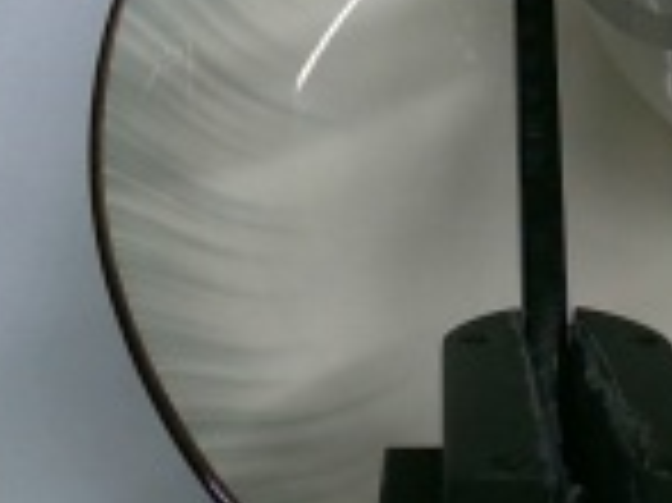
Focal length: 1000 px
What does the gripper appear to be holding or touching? A thin, dark, straight strip
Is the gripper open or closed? The gripper looks nearly closed, with only a narrow gap between its jaws.
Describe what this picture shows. A close-up shows dark gripper jaws around a thin black strip, in front of a large, pale, glossy rounded surface with a dark curved rim.
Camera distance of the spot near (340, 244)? About 5.7 inches from the camera.
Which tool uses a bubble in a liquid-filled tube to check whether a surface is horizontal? A spirit level does this.
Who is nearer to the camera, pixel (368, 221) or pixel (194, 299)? Should be pixel (194, 299).
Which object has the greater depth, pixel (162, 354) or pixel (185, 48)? Pixel (185, 48), by depth.
